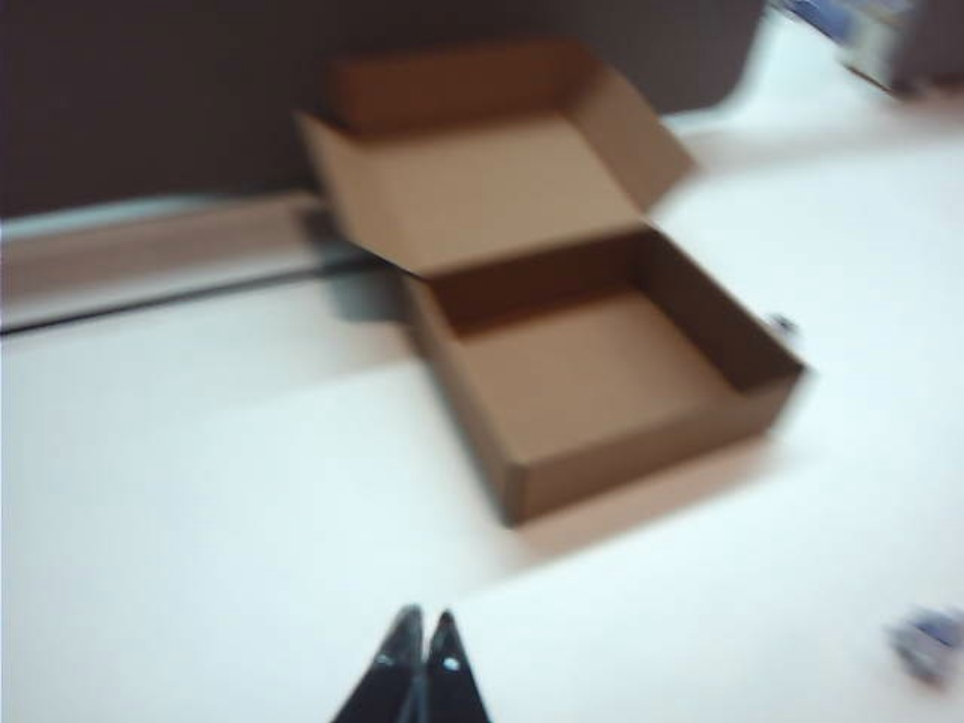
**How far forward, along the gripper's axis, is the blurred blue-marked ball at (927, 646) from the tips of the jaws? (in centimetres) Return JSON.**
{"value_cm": 18.4}

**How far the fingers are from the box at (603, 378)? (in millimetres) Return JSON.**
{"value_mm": 418}

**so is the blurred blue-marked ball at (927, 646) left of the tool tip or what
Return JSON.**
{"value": false}

